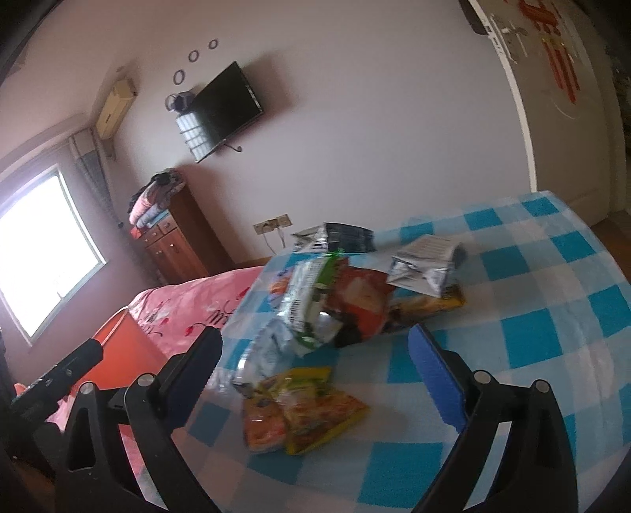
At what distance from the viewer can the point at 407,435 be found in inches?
5.67

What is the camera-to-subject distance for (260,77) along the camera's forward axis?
44.75 inches

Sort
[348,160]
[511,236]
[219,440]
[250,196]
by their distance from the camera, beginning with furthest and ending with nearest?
[250,196], [348,160], [511,236], [219,440]

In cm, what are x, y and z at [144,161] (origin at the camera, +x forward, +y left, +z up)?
(184.2, 175.3, 101.3)

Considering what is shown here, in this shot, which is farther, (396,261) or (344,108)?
(344,108)

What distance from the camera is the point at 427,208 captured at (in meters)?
1.33

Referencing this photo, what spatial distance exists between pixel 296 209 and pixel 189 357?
1627mm

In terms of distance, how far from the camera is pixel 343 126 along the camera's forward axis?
120.7cm

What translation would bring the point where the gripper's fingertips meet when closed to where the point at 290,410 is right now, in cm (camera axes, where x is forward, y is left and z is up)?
(4.0, 2.3, -8.4)

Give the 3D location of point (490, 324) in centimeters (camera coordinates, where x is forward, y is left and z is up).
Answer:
(18.4, -16.5, -6.1)

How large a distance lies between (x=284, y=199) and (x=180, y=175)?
100.9 centimetres

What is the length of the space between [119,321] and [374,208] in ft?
4.67

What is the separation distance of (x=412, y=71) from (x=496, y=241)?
1.15 metres

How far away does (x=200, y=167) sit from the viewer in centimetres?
169.2

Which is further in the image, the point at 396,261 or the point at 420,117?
the point at 420,117

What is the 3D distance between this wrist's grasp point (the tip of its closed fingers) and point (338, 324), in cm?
12.4

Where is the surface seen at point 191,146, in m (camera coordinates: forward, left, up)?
(1.502, 0.953, 0.859)

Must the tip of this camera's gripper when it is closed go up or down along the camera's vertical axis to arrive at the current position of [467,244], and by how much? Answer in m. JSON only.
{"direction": "up", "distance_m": 0.059}

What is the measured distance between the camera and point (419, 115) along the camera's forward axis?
1026 mm

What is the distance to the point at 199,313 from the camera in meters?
0.72

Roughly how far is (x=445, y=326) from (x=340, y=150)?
4.270 feet

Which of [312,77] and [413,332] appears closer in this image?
[413,332]

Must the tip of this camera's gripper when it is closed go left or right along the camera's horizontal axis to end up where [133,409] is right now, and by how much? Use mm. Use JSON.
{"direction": "left", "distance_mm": 57}

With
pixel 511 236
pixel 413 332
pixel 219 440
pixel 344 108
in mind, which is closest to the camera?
pixel 413 332

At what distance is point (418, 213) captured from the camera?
4.506 feet

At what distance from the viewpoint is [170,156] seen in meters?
1.72

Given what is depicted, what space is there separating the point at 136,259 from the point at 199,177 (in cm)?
136.6
